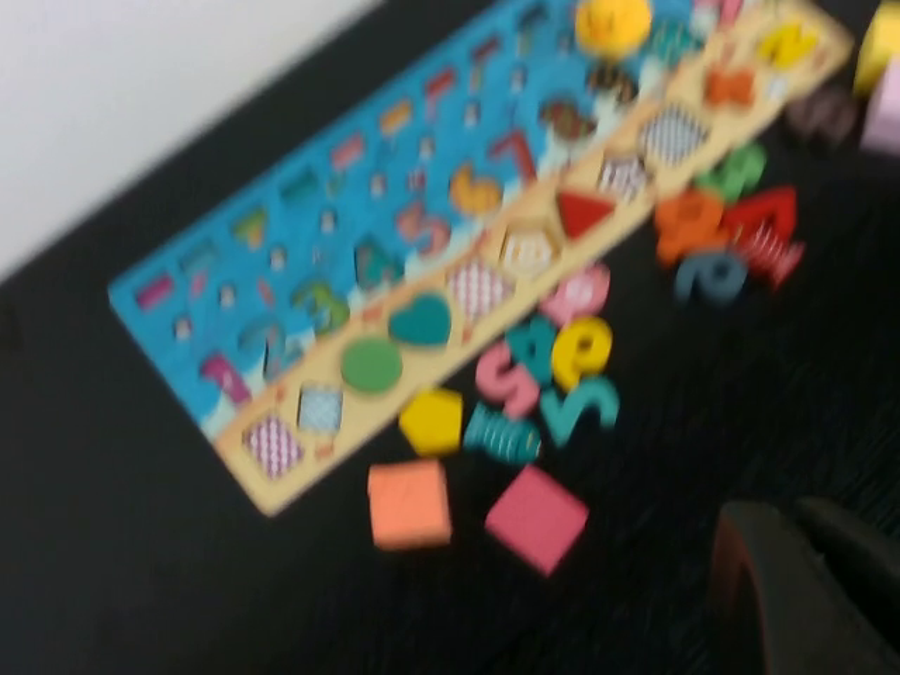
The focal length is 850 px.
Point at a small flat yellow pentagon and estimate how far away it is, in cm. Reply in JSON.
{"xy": [432, 419], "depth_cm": 47.2}
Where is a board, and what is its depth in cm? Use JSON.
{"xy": [184, 324], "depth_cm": 51.8}
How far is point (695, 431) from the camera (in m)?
0.456
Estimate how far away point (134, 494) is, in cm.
48.2
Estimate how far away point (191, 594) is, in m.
0.456
